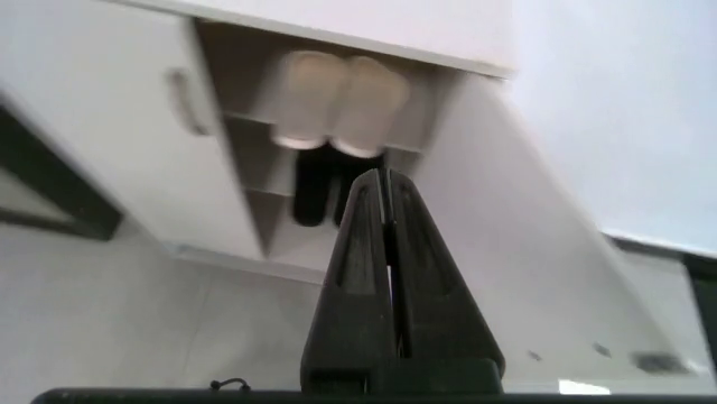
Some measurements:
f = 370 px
Compute the depth of the slippers located at x=336, y=101 in camera coordinates. Tell me briefly. -> About 556 millimeters from the camera.
How far is pixel x=147, y=171 from where the picture was taken? Tell me briefly. -> Roughly 625 millimeters.
Report the depth value at pixel x=238, y=183. Tell me briefly. -> Close to 607 millimeters.
